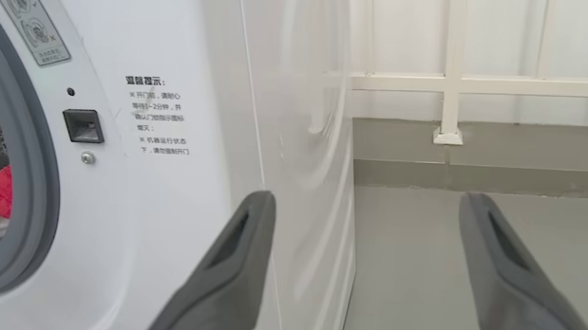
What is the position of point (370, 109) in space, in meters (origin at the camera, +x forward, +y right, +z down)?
(1.178, 0.196, -0.145)

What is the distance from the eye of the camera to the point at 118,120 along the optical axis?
266 mm

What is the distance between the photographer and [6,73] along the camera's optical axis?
0.29 metres

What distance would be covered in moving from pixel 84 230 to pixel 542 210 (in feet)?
2.87

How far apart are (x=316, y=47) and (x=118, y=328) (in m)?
0.28

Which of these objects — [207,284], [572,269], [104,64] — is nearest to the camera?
[207,284]

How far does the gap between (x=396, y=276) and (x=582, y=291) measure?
30.2cm

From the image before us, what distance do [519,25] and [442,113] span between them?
0.891ft

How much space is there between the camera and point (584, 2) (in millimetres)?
936

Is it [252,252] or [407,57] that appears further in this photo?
[407,57]

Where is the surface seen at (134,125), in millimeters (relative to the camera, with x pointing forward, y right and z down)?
(264, -87, -22)

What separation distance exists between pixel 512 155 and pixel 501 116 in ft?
0.55

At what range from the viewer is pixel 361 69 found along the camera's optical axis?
1102 mm

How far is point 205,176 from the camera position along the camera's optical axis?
0.27 m

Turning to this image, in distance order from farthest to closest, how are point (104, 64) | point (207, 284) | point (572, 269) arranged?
point (572, 269) > point (104, 64) > point (207, 284)

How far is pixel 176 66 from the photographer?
0.791 feet

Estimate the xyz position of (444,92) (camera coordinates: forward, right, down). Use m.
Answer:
(1.024, 0.341, -0.167)

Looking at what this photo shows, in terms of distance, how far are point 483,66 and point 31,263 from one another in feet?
3.27

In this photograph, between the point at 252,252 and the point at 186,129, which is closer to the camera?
the point at 252,252

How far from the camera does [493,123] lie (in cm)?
114.8

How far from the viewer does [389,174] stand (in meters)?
1.01

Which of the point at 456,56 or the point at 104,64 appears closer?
the point at 104,64

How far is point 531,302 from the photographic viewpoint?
7.2 cm
